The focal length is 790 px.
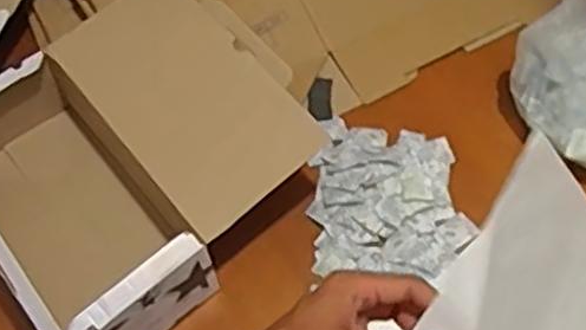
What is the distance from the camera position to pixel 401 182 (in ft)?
2.59

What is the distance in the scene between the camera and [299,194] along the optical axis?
81.3 cm

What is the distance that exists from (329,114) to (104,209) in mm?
258

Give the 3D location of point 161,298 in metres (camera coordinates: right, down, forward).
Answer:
(-0.114, 0.114, 0.700)

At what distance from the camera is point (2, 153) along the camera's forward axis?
0.86 m

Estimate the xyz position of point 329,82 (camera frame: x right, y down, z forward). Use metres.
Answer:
(0.040, -0.092, 0.870)

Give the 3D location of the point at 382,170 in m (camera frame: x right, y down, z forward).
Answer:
(0.090, 0.005, 0.797)

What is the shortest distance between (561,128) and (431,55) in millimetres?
173

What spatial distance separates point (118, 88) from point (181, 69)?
68mm

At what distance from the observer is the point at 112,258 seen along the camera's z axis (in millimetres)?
819

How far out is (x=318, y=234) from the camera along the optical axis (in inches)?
30.94

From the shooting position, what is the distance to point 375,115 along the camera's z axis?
2.799 ft

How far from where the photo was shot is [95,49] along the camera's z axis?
0.80 metres

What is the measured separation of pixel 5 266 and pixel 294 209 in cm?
27.5

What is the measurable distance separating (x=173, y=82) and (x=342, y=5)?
0.771 ft

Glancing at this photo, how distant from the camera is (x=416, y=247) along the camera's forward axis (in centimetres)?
76.9

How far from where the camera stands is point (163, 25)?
31.01 inches
